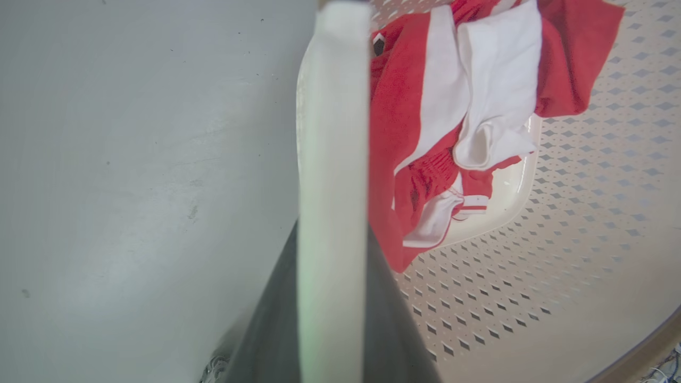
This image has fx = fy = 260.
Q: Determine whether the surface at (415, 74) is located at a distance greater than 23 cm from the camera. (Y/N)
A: N
